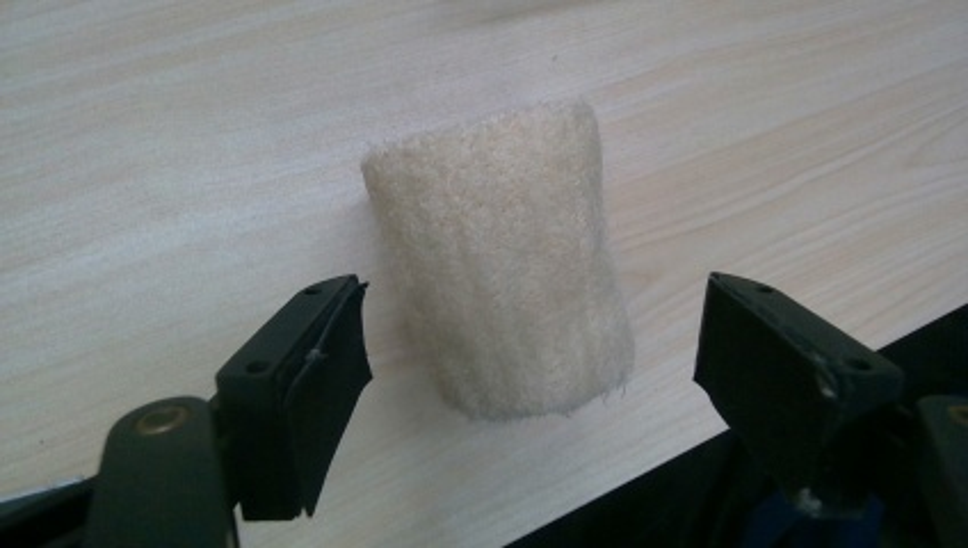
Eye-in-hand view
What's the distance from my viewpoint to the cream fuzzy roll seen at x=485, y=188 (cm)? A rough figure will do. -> 12cm from the camera.
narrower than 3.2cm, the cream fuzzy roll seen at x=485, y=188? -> No.
